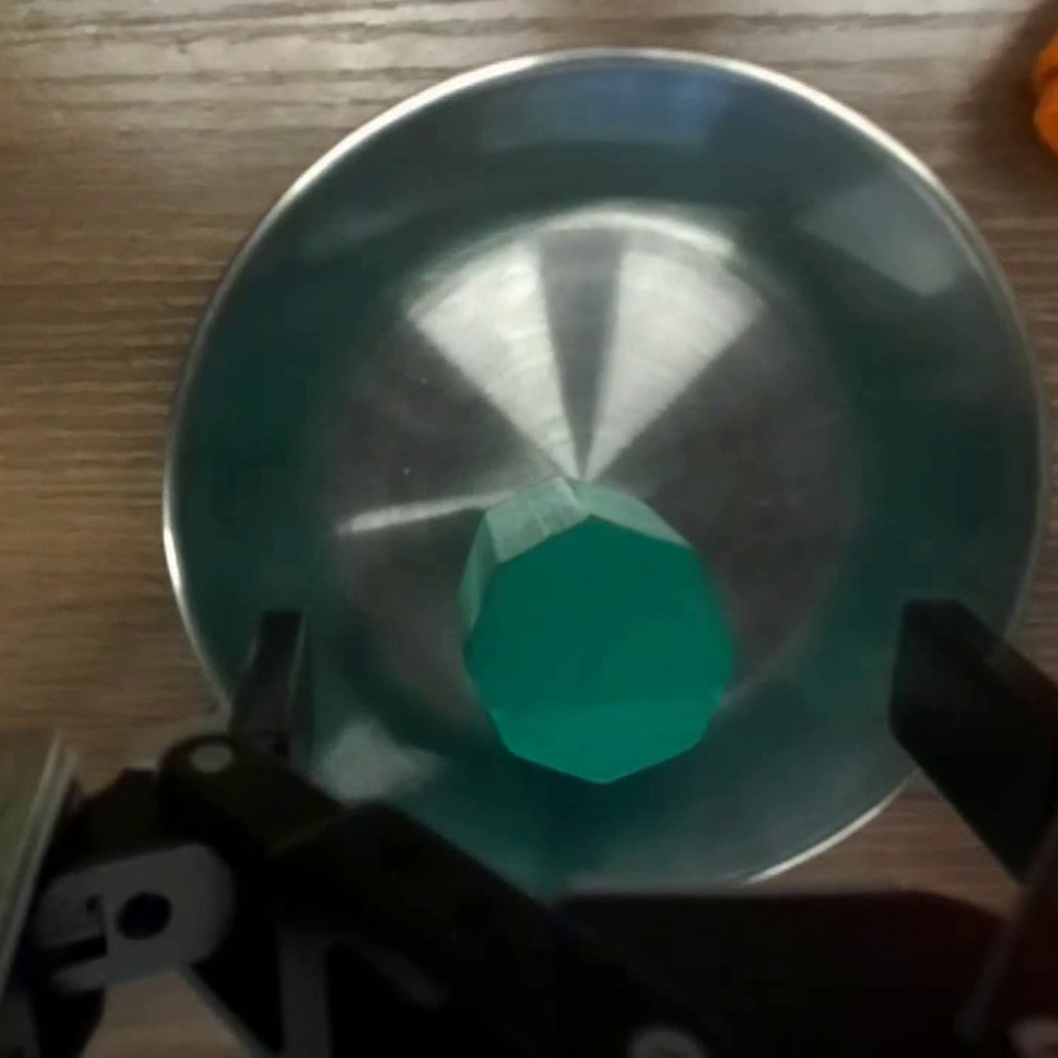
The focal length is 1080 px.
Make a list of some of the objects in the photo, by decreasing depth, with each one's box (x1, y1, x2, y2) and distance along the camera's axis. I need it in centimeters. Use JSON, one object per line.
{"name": "metal bowl", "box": [165, 50, 1046, 892], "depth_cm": 18.0}
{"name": "green octagonal block", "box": [460, 479, 735, 783], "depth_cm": 14.5}

